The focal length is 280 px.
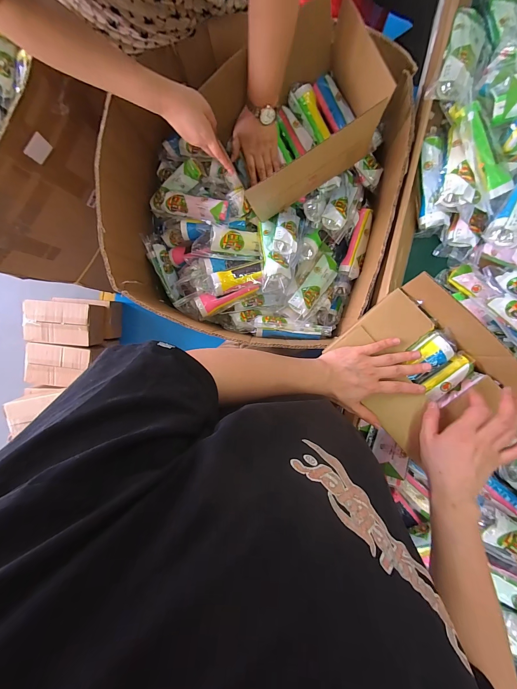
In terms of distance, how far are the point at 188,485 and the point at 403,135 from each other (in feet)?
2.410

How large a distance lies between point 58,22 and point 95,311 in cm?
94.5

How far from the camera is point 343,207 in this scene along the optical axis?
0.650 meters

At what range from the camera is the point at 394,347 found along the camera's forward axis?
0.462m

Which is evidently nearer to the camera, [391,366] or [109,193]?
[391,366]

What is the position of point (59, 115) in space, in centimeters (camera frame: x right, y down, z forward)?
(-45.3, -52.3, 64.7)

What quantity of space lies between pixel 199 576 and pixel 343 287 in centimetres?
72.9

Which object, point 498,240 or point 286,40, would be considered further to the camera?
point 498,240

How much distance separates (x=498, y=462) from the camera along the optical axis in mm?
373

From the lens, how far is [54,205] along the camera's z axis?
76.6 centimetres

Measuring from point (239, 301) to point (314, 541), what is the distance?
0.605m

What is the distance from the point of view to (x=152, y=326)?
153.5cm

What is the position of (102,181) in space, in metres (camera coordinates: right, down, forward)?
(-0.321, -0.335, 0.583)

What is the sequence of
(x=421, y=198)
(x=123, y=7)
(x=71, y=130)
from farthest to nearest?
(x=71, y=130) > (x=421, y=198) > (x=123, y=7)

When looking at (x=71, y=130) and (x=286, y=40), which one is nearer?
(x=286, y=40)

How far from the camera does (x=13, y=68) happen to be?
0.637 metres

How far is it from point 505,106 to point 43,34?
71.9 centimetres

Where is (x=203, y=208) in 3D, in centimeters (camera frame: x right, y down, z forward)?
(-13.1, -32.4, 67.5)

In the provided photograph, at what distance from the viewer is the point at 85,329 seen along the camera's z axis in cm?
114.0

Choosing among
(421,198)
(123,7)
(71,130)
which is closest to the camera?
(123,7)

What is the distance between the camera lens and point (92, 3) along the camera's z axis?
1.452ft

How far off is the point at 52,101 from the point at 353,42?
630 millimetres

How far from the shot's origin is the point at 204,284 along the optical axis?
0.690 m
